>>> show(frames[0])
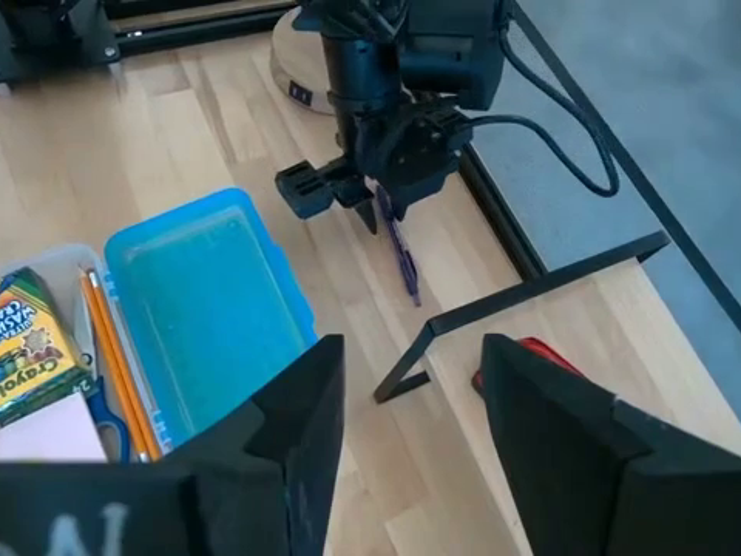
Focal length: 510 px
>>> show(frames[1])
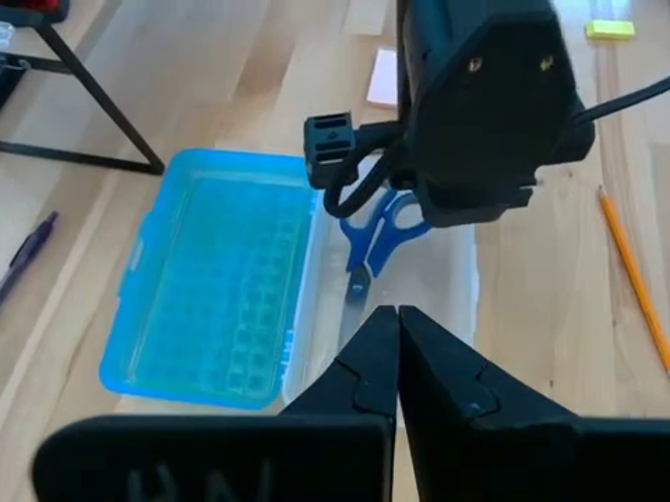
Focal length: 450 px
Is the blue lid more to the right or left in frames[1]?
Left.
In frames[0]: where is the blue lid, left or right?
Left.
